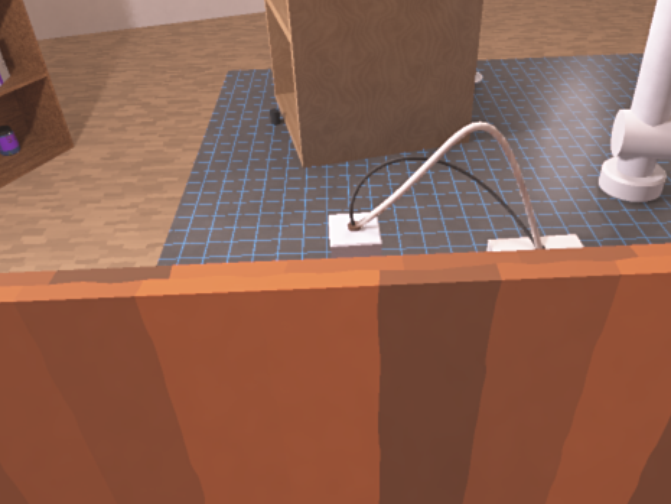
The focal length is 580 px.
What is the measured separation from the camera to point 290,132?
1105mm

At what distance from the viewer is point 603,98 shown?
119.2cm

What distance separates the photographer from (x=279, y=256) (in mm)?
824

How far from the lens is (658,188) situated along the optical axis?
0.875 metres

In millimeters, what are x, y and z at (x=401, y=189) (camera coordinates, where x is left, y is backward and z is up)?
(-77, -675, 72)

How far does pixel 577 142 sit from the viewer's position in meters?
1.049

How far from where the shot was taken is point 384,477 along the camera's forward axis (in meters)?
0.339

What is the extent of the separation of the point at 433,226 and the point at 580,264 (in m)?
0.614

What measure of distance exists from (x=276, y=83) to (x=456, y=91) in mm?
408

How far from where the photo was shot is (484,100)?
1211 millimetres

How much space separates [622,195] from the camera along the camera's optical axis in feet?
2.908

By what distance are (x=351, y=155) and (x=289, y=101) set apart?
10.28 inches

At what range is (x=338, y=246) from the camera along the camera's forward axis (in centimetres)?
68.1

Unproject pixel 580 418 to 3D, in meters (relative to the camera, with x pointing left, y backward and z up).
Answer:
(-0.130, -0.307, -0.088)

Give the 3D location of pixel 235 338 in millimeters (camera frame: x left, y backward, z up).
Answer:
(45, -267, -39)
